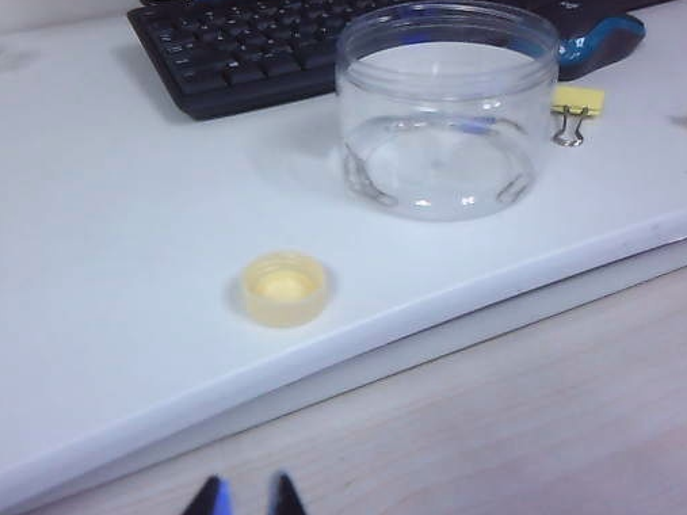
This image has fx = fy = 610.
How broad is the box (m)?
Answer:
0.096 meters
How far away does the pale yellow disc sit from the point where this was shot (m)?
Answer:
0.241 meters
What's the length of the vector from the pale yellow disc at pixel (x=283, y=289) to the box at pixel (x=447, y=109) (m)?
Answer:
0.102 meters
